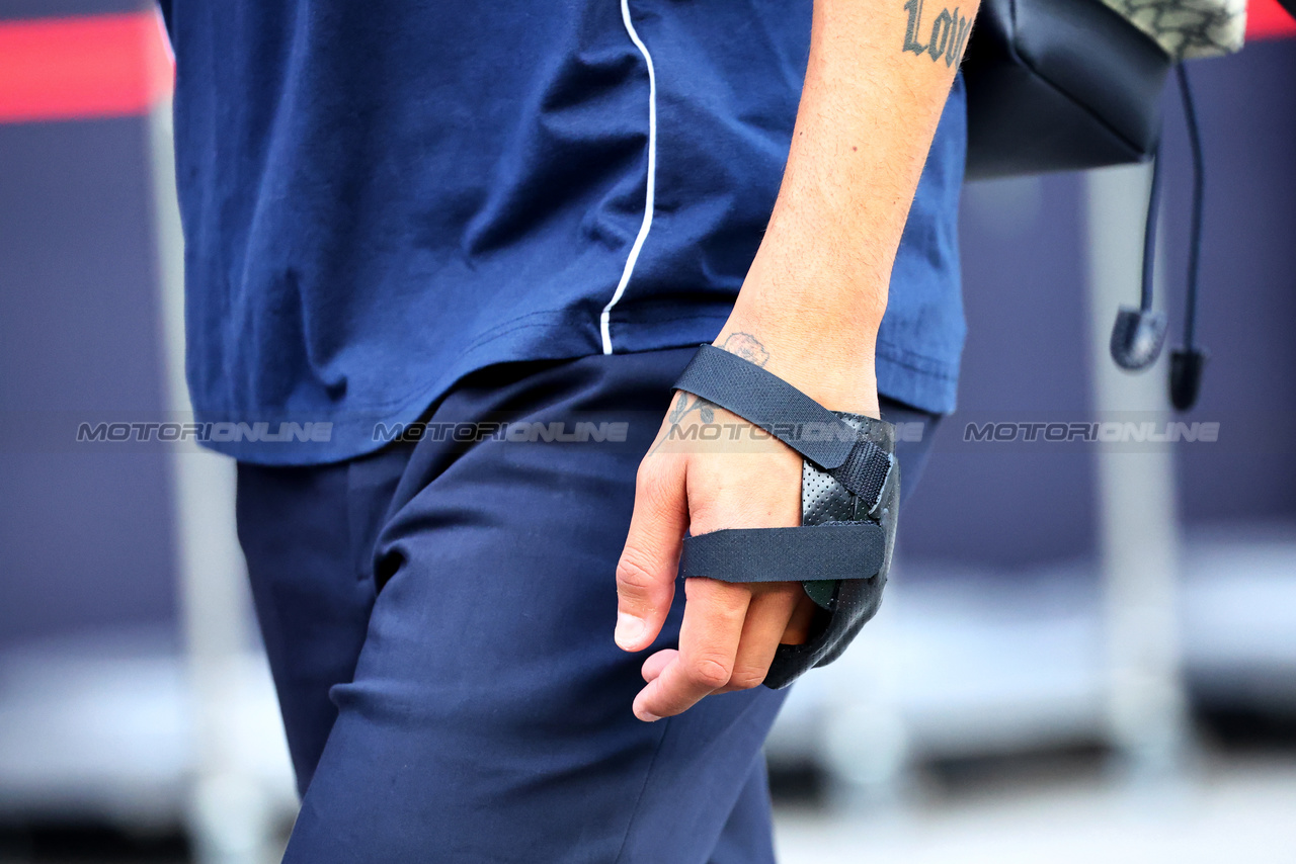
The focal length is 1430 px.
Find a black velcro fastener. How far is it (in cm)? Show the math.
Position in the image: (788, 553)
Endpoints: (679, 558), (884, 548)
Apparent size = sqrt((884 - 679)^2 + (558 - 548)^2) = 205 px
Real size: about 8.6 cm
Distance = focal length * real size / apparent size = 1430 * 8.6 / 205 = 60.0 cm
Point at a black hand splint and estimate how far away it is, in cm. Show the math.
Position in the image: (826, 508)
Endpoints: (753, 363), (838, 656)
Apparent size = sqrt((838 - 753)^2 + (656 - 363)^2) = 305 px
Real size: about 13.1 cm
Distance = focal length * real size / apparent size = 1430 * 13.1 / 305 = 61.4 cm
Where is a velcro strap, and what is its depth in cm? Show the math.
Position in the image: (787, 417)
Endpoints: (694, 358), (885, 480)
Apparent size = sqrt((885 - 694)^2 + (480 - 358)^2) = 227 px
Real size: about 9.7 cm
Distance = focal length * real size / apparent size = 1430 * 9.7 / 227 = 61.1 cm
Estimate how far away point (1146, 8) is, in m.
0.85
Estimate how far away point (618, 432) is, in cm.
68.1
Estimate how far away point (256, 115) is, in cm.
81.7
